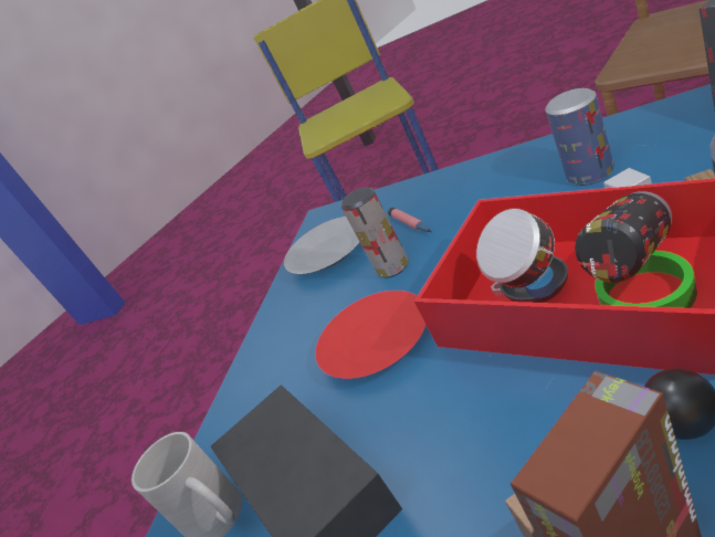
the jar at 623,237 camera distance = 0.549 m.
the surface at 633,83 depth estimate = 1.452 m.
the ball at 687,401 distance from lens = 0.460 m.
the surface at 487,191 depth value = 0.949 m.
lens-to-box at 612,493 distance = 0.320 m.
